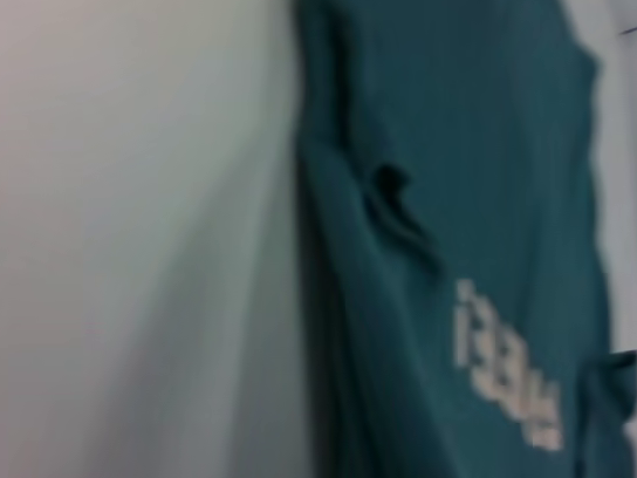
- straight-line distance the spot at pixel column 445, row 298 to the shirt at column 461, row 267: 33 millimeters
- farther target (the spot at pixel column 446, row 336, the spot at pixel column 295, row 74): the spot at pixel column 446, row 336
